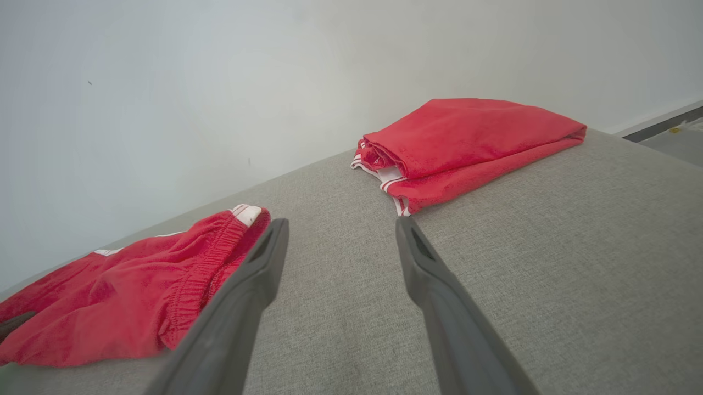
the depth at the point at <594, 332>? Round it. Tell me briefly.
0.14 metres or so.
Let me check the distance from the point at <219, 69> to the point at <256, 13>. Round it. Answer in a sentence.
My estimate is 0.12 metres.
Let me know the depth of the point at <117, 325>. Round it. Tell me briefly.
0.20 metres, roughly.
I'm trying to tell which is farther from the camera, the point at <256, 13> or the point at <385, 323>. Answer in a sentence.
The point at <256, 13>, it's more distant.
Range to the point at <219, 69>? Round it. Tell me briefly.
Close to 0.49 metres.
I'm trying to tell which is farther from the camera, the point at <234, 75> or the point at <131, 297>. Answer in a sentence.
I'd go with the point at <234, 75>.
